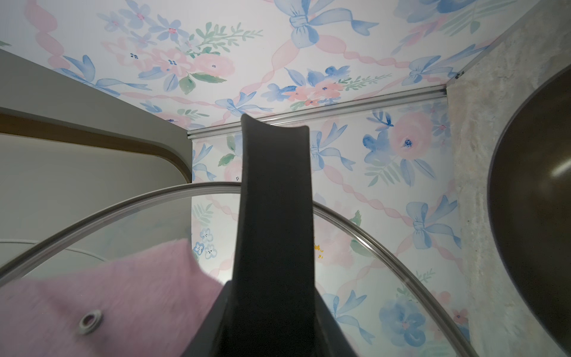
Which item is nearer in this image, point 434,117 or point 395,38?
point 395,38

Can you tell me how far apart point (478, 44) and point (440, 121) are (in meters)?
0.260

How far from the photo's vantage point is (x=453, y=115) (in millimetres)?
560

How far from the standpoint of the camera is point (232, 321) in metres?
0.070

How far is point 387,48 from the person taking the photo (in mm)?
436

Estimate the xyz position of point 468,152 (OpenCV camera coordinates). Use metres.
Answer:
(0.504, -0.064, 0.512)

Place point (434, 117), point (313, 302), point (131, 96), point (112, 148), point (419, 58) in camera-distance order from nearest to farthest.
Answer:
point (313, 302), point (419, 58), point (131, 96), point (434, 117), point (112, 148)

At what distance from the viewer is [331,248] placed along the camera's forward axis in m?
0.717

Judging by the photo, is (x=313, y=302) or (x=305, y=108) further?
(x=305, y=108)

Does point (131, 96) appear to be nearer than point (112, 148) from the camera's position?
Yes

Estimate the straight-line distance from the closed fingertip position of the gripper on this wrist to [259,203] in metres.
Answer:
0.042

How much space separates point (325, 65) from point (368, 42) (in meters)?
0.101

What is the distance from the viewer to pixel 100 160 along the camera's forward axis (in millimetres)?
1069

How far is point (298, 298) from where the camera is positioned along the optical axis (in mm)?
76

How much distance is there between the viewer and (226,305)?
7.8 centimetres

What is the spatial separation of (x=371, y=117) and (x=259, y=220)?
75.5 cm

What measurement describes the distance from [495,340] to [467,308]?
148 millimetres

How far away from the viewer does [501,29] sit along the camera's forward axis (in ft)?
1.296

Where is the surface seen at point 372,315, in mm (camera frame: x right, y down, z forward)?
(334, 428, 668)

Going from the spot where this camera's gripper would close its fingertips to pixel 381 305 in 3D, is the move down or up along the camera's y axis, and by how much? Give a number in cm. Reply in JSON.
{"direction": "down", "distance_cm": 34.3}

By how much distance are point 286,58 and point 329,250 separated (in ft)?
1.932

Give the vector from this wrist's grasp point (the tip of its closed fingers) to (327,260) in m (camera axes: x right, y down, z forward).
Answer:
(0.197, 0.222, 0.623)

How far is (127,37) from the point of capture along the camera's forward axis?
37.9cm

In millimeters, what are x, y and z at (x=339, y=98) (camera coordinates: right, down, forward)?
(218, -247, 657)

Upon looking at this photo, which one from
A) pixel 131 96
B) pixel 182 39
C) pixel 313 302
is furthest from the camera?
pixel 131 96

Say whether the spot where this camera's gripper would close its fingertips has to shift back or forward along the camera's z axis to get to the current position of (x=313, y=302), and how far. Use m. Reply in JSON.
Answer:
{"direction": "back", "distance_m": 0.019}

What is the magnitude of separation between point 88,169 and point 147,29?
3.248ft
